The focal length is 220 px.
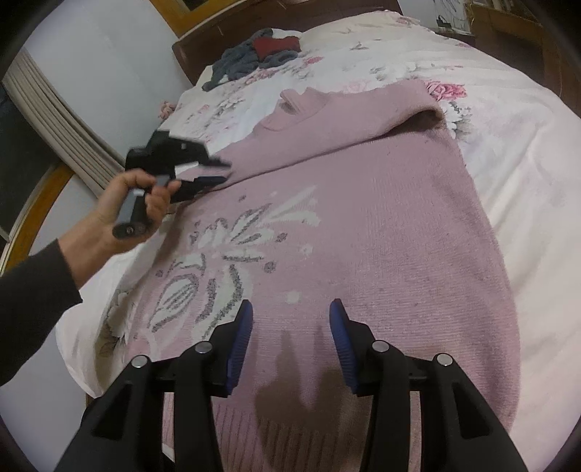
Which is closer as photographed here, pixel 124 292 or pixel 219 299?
pixel 219 299

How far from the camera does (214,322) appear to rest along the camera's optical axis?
8.17 inches

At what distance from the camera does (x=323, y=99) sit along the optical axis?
38.1 centimetres

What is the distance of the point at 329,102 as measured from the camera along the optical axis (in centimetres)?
36.0

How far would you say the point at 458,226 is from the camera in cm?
13.8

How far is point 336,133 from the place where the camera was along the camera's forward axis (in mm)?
294

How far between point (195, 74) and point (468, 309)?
2167 mm

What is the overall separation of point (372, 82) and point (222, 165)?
35.4cm

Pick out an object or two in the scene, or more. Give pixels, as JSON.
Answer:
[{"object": "floral bedspread", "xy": [526, 152]}, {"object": "headboard", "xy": [225, 25]}]

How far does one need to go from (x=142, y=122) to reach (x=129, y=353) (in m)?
2.041

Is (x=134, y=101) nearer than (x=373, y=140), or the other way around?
(x=373, y=140)

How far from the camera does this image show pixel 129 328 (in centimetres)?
26.3

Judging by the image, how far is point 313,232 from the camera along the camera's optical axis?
0.692ft

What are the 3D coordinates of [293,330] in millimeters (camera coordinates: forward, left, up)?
(167, -2, -67)

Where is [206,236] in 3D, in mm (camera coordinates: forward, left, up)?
(298, 120, 14)

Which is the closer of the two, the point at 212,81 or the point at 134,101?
the point at 212,81

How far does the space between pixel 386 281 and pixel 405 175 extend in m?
0.116

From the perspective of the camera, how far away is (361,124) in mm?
277
